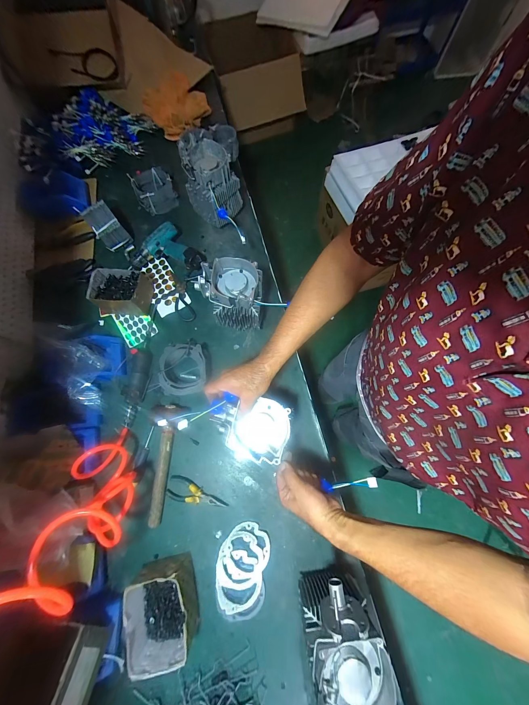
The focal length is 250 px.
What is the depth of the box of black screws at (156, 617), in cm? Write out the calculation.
Edges: (154, 560), (165, 674)
Real span across the view ≈ 24.4 cm
Span in pixels = √((165 - 154)² + (674 - 560)²) = 115 px
Distance = focal length × real span / span in pixels = 250 × 24.4 / 115 = 53.0 cm
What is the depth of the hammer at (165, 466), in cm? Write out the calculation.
Edges: (176, 404), (148, 527)
Real span across the view ≈ 32.1 cm
Span in pixels = √((176 - 148)² + (527 - 404)²) = 126 px
Distance = focal length × real span / span in pixels = 250 × 32.1 / 126 = 63.7 cm
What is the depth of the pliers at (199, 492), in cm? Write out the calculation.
Edges: (168, 487), (226, 506)
Real span across the view ≈ 15.1 cm
Span in pixels = √((226 - 168)² + (506 - 487)²) = 61 px
Distance = focal length × real span / span in pixels = 250 × 15.1 / 61 = 61.9 cm
